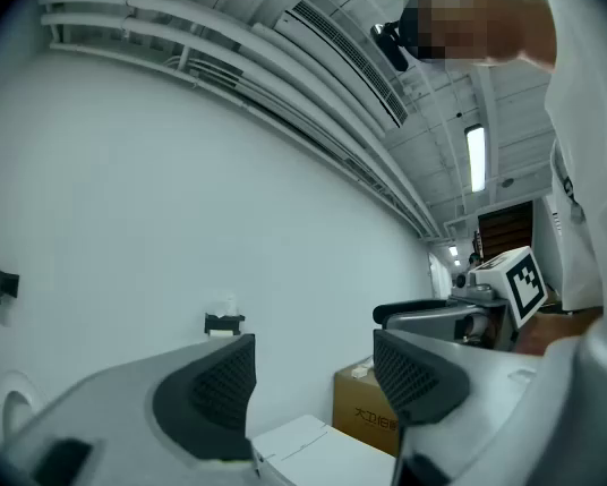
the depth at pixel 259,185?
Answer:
1128 mm
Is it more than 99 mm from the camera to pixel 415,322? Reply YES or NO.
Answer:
YES
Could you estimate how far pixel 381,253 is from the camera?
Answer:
2023 mm
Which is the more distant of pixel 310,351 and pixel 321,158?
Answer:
Pixel 321,158
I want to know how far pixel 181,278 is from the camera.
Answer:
705 mm
